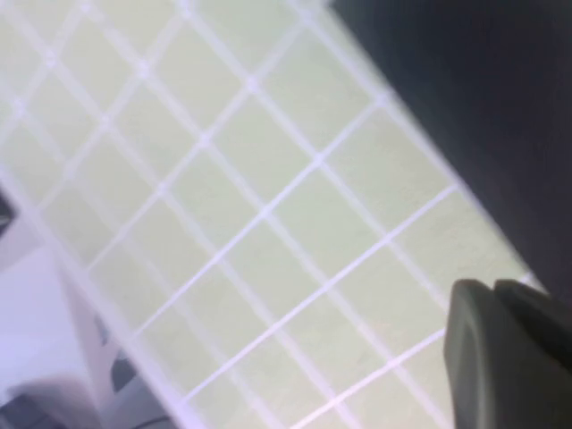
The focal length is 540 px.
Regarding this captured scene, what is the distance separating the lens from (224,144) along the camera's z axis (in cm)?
27.0

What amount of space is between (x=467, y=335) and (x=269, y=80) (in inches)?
7.27

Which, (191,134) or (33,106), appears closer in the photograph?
(191,134)

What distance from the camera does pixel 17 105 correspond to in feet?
1.067

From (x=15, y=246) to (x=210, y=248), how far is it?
0.153m

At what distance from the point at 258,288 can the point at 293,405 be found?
66 mm

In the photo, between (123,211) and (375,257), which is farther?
(123,211)

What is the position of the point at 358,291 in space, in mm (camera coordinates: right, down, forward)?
(36, 31, 258)

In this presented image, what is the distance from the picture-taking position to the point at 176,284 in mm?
305

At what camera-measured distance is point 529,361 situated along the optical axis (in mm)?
79

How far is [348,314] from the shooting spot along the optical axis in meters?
0.263

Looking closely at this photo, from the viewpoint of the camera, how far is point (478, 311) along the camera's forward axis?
0.098 m

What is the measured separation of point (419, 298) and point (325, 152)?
0.259 ft

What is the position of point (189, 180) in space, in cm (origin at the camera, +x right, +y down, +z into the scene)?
(-4.9, -2.4, 28.5)

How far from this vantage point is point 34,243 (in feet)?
1.145

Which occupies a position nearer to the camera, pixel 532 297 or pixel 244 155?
pixel 532 297

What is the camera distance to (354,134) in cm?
24.0

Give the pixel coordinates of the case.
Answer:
(474,89)
